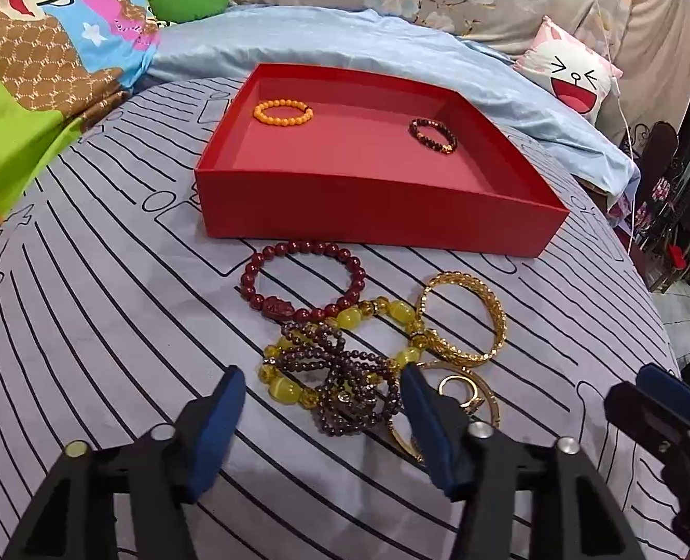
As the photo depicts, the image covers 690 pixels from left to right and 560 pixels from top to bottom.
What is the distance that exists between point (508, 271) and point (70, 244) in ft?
1.023

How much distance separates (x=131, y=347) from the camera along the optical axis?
0.433 ft

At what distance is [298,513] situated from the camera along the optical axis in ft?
0.337

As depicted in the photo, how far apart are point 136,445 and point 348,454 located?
0.089 meters

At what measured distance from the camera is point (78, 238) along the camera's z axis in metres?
0.165

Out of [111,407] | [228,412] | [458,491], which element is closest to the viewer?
[458,491]

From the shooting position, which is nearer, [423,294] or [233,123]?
[423,294]

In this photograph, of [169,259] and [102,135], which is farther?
[102,135]

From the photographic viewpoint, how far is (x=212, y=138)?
0.539 feet

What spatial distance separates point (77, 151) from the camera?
0.231m

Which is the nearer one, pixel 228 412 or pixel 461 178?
pixel 228 412

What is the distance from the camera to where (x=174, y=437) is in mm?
66

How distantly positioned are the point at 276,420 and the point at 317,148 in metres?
0.223

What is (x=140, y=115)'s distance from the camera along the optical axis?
0.288 m

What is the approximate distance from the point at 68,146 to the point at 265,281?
318mm

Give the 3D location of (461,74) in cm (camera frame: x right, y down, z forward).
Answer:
(24.2, -41.2, 51.4)

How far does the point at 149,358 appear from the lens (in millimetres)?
131

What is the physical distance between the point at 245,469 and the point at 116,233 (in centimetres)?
17.0

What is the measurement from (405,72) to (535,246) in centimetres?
41.1

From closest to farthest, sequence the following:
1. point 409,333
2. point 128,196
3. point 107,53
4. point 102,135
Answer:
point 409,333, point 128,196, point 102,135, point 107,53

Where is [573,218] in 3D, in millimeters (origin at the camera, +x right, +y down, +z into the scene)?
(253, -68, 282)

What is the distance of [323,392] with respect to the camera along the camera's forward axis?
0.129 m

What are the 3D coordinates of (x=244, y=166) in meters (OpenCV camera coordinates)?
(-0.078, -0.090, 0.231)
